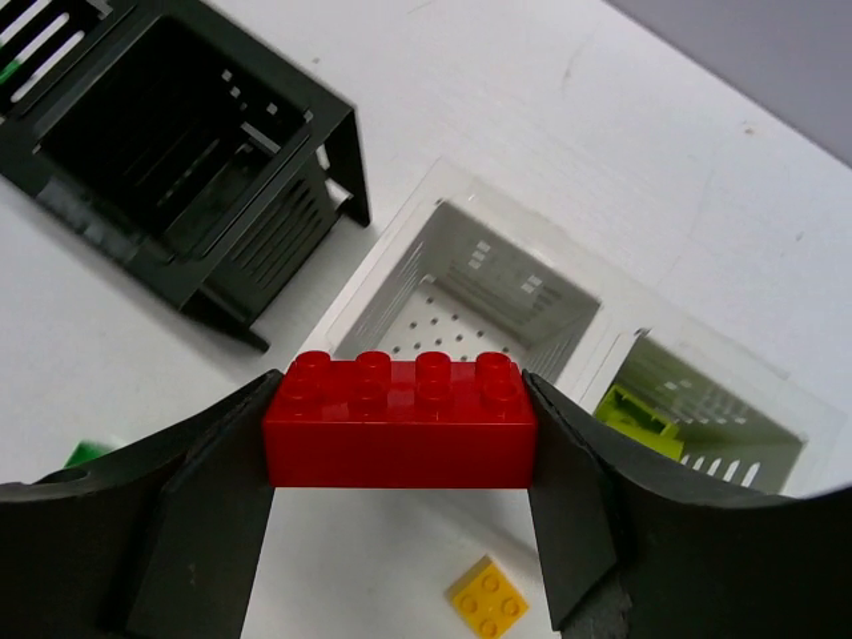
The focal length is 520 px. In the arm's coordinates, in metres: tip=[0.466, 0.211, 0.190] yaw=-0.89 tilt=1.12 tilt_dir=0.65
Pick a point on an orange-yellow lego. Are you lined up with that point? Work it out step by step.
Orange-yellow lego: pixel (483, 595)
Going straight down, the gripper lands at: (404, 385)
Error right in the image ≈ 0.047 m
Error up in the image ≈ -0.096 m
Image right, in the arm's axes = (cos(yaw), sin(yaw)) = (cos(-0.89), sin(-0.89)) = (0.629, -0.777)
Image up, in the arm's axes = (-sin(yaw), cos(yaw)) = (0.777, 0.629)
Move = error right · image right + error up · image up = 0.047 · (0.629, -0.777) + (-0.096) · (0.777, 0.629) = (-0.045, -0.097) m
New position = tip + move = (0.466, 0.211) + (-0.045, -0.097) = (0.421, 0.114) m
Distance to move = √((-0.045)² + (-0.097)²) = 0.107 m
Lined up (within 0.02 m)? 0.107 ≥ 0.02, so no
